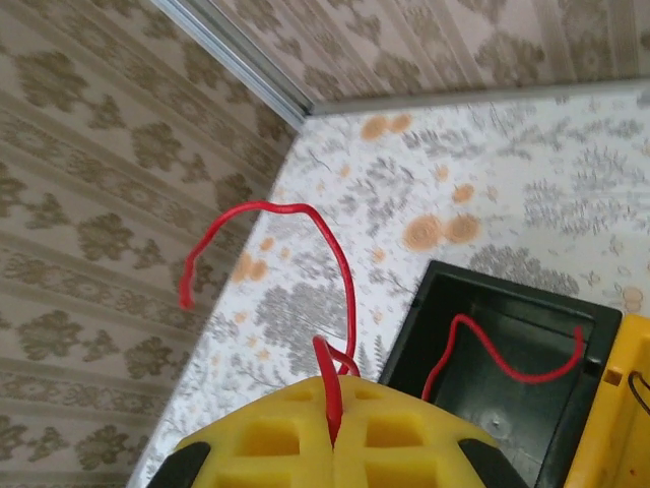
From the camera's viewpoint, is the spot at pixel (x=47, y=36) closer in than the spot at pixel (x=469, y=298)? no
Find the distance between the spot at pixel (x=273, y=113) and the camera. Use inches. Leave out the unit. 25.9
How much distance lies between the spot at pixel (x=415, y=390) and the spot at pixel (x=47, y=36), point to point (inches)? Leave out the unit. 21.0
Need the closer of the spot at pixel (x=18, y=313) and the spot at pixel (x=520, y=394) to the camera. spot at pixel (x=520, y=394)
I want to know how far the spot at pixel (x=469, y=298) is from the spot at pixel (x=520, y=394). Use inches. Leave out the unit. 3.1
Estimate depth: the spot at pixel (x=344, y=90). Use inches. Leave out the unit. 23.1
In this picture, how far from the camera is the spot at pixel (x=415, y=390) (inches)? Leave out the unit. 11.8
